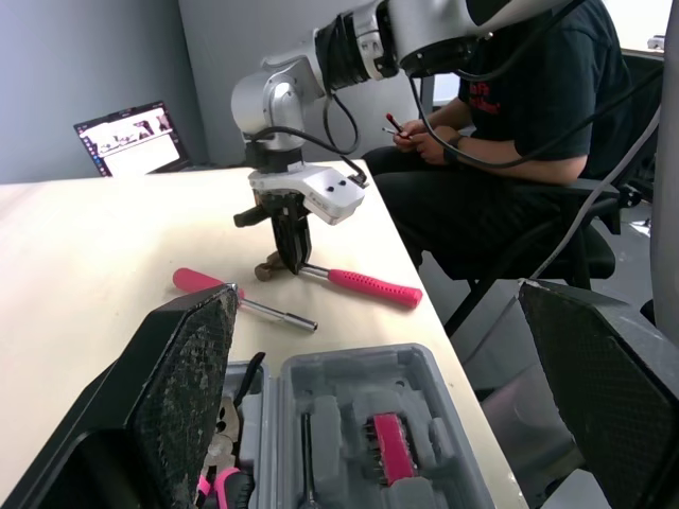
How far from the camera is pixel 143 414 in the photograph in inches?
2.26

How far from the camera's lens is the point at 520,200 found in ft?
2.894

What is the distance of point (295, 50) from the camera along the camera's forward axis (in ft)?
1.193

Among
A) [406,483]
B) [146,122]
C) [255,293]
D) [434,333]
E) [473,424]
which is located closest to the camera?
[406,483]

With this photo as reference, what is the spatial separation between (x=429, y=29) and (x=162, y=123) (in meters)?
1.017

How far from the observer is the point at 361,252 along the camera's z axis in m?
0.483

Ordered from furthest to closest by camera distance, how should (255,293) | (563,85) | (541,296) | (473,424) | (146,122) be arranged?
(146,122) → (563,85) → (255,293) → (473,424) → (541,296)

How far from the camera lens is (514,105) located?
81.3 cm

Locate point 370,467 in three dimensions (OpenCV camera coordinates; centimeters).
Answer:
(1.6, 12.7, 25.2)

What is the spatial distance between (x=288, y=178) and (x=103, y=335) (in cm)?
22.0

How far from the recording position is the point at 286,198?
38.3cm

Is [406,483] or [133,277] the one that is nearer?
[406,483]

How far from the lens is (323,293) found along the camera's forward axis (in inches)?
16.46

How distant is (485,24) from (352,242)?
27.4 cm

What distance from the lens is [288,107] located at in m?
0.351

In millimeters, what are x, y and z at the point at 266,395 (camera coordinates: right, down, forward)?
(-53, 96, 290)

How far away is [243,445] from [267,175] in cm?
22.5

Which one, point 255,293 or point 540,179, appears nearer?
point 255,293

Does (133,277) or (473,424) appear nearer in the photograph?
(473,424)

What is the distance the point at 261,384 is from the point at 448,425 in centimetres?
13.2

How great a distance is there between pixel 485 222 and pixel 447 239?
0.092 meters

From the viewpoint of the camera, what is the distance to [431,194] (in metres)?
0.921

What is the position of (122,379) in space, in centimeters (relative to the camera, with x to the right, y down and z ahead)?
(-3.2, 1.8, 6.0)
